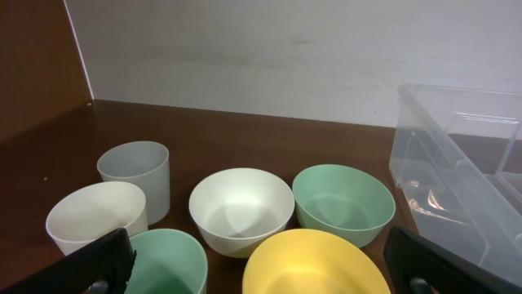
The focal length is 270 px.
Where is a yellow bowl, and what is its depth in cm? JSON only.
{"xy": [305, 261], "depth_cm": 26.6}
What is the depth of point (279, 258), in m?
0.256
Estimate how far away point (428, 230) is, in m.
0.307
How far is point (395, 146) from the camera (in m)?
0.434
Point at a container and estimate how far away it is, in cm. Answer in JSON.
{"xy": [241, 204], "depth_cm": 35.3}
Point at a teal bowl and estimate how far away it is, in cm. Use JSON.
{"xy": [345, 202], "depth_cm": 36.6}
